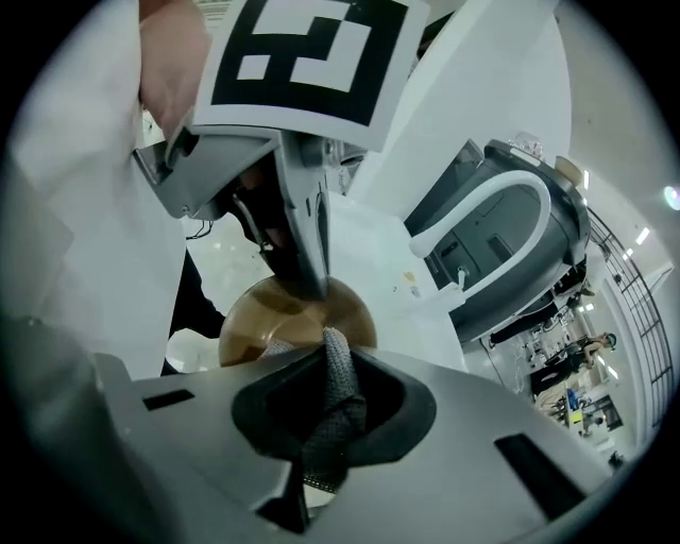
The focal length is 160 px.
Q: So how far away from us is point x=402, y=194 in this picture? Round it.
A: approx. 59cm
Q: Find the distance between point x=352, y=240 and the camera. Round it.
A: approx. 52cm
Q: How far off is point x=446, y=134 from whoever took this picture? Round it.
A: approx. 40cm
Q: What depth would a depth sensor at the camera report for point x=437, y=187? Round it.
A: approx. 79cm
